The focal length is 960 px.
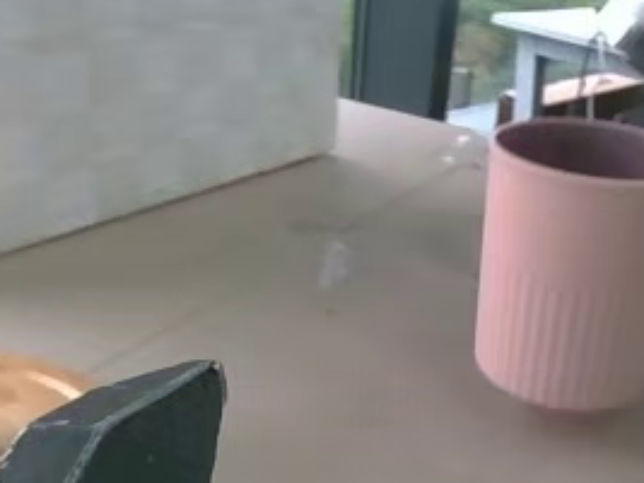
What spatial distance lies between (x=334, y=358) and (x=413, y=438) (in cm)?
6.8

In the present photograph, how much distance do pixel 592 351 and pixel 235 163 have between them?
324mm

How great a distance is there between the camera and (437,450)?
34.4 cm

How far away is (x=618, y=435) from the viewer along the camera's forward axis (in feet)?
1.168

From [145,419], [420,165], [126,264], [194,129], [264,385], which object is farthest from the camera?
[420,165]

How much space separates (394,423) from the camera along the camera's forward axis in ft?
1.184

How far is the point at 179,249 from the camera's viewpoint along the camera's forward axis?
1.675ft

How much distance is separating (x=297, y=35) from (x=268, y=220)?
0.136 meters

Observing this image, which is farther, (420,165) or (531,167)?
(420,165)

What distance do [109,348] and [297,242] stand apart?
0.147 meters

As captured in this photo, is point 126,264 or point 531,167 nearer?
point 531,167

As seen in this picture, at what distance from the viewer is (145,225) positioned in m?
0.536

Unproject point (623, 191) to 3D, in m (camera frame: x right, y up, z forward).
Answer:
(0.101, 0.017, 0.314)

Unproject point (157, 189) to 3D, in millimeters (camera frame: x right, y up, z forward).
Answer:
(-90, 28, 564)

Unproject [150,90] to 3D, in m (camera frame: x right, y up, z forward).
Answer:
(-0.089, 0.079, 0.539)

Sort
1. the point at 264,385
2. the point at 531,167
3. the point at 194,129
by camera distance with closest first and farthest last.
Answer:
the point at 531,167, the point at 264,385, the point at 194,129

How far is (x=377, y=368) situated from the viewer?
399 mm

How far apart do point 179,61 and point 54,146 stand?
0.091m

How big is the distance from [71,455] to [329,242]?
18.03 inches

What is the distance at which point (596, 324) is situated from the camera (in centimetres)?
33.6

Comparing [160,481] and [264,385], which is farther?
[264,385]

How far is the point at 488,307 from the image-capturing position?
0.360 m

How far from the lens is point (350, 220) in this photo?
564 mm
